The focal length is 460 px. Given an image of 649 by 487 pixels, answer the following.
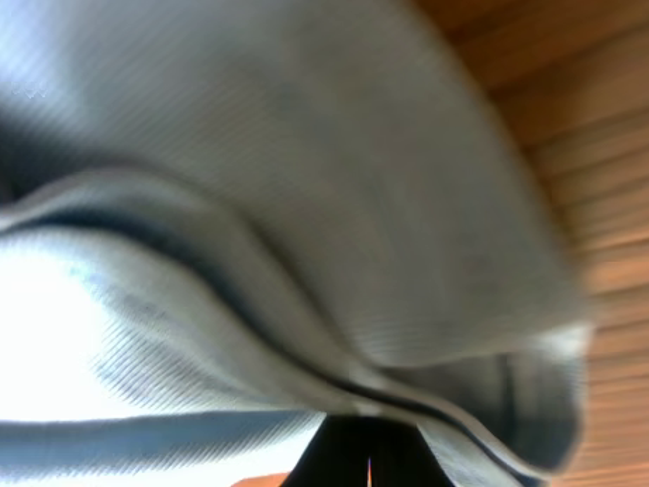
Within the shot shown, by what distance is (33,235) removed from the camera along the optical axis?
0.08 m

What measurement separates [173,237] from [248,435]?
52mm

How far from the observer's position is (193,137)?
0.07 m

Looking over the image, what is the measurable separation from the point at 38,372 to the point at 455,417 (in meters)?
0.09

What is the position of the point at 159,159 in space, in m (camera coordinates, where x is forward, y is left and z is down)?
(0.071, 0.025, -0.013)

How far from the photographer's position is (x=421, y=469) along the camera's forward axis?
5.9 cm

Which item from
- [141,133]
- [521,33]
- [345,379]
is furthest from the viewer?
[345,379]

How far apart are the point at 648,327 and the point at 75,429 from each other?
0.404 ft

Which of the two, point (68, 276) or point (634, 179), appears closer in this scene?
point (634, 179)

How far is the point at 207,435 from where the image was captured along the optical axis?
0.348 ft

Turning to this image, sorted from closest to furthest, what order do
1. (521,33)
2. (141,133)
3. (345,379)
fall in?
1. (521,33)
2. (141,133)
3. (345,379)

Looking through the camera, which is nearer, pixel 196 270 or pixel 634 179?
pixel 634 179

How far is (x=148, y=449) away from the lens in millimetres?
108

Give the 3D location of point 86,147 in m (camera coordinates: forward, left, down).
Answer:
(0.071, 0.035, -0.014)

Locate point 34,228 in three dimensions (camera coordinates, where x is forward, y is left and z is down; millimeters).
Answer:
(80, 47, -2)

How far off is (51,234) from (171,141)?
1.08 inches

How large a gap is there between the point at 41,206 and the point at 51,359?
3.8 cm

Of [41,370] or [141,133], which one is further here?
[41,370]

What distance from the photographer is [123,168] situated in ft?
0.24

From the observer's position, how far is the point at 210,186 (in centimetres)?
7.4

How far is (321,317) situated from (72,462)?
0.239ft

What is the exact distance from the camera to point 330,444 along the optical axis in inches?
2.64

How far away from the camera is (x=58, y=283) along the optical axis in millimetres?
85
